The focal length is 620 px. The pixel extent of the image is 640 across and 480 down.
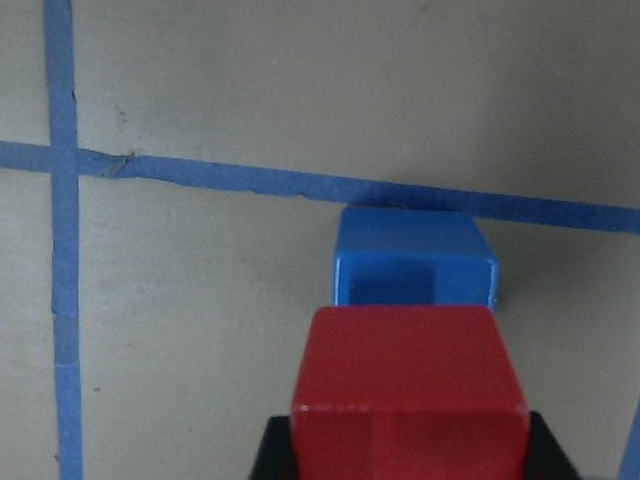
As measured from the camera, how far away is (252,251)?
0.238 metres

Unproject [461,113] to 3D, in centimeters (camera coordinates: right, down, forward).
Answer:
(5.0, -4.5, 21.7)

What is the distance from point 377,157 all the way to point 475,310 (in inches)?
3.13

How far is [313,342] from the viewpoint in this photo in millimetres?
151

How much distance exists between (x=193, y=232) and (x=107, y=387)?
79 millimetres

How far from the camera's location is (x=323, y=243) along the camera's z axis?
9.25 inches

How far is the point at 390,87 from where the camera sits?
0.215m

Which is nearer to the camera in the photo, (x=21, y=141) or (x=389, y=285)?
(x=389, y=285)

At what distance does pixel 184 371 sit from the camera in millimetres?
256

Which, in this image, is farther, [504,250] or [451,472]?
[504,250]

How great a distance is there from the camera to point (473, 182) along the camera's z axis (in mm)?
224

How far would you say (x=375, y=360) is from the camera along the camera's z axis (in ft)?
0.465

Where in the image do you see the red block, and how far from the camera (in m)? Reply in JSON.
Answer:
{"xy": [409, 419], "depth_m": 0.126}

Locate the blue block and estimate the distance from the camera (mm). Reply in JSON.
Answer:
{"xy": [414, 259], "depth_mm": 183}

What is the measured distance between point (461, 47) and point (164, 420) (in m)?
0.190

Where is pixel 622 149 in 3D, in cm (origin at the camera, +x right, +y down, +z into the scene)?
(10.9, -3.3, 21.7)

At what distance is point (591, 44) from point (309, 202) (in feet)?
0.373

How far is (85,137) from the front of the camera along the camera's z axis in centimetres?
22.8

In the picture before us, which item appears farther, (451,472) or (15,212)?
(15,212)
